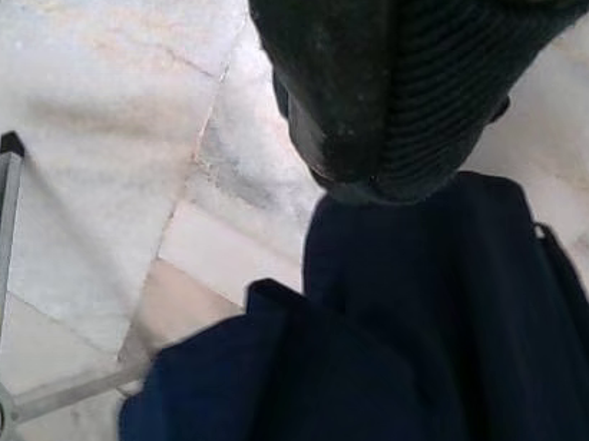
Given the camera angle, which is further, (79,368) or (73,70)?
(79,368)

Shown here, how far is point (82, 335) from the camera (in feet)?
3.30

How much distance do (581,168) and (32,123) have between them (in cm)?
77.2

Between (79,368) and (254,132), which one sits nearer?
(254,132)

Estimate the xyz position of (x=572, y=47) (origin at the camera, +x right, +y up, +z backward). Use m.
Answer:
(0.349, 0.218, -0.689)

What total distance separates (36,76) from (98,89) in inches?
3.45

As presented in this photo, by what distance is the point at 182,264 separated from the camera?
2.971 feet

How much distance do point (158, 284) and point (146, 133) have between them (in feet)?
0.81

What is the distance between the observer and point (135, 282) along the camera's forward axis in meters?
0.94

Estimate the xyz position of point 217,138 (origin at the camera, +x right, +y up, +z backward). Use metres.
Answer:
(-0.105, 0.115, -0.808)

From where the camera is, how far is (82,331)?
1.00 m

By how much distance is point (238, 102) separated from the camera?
782 millimetres

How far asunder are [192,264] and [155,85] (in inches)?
10.84

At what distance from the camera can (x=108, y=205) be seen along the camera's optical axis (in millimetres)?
881

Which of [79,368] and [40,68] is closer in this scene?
[40,68]

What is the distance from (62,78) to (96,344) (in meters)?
0.45

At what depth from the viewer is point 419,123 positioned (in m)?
0.07

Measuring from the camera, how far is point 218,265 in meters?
0.90

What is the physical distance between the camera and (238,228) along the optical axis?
864 millimetres

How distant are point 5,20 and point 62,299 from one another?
1.431ft

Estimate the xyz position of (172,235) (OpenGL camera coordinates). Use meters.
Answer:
(-0.181, -0.022, -0.885)
